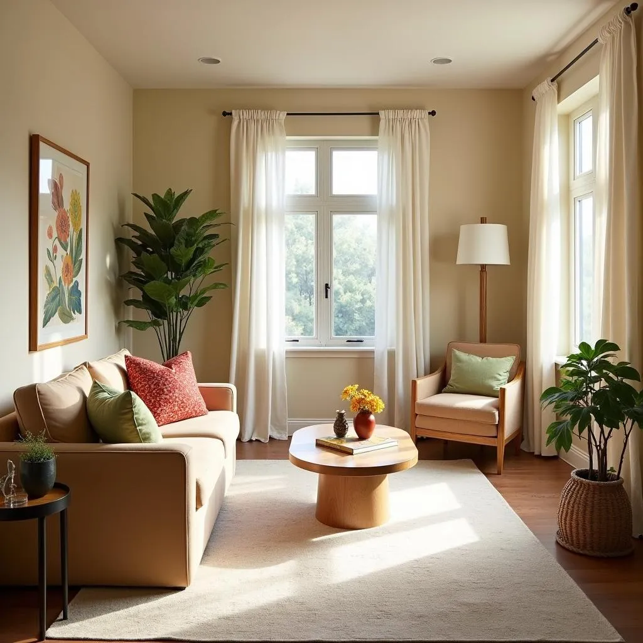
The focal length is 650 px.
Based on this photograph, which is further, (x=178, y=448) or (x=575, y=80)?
(x=575, y=80)

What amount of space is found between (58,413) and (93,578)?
71 centimetres

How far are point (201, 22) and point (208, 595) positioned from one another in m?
3.34

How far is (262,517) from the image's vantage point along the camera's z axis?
359 centimetres

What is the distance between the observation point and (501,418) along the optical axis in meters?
4.41

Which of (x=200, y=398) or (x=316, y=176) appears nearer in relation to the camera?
(x=200, y=398)

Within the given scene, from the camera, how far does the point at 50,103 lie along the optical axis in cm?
377

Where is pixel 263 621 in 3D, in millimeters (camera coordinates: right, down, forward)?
(-220, 1139, 2459)

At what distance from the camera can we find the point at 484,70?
503 cm

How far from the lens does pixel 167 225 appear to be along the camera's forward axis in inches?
191

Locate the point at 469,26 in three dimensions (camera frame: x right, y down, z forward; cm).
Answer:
(96, -191, 419)

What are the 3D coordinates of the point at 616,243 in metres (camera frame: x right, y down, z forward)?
(1.62, -0.42, 3.55)

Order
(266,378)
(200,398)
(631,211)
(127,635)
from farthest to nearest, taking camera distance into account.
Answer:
(266,378) → (200,398) → (631,211) → (127,635)

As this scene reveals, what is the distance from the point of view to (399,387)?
5.39 metres

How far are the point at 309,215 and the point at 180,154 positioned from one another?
1.21 m

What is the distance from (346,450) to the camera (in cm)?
341

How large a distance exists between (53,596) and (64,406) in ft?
2.57

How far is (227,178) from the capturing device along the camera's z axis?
5.52 metres

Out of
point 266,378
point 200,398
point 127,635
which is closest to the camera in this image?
point 127,635

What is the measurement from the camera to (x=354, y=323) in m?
5.70

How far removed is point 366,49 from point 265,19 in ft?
2.80

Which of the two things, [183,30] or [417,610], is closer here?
[417,610]

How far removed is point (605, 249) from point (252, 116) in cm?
308
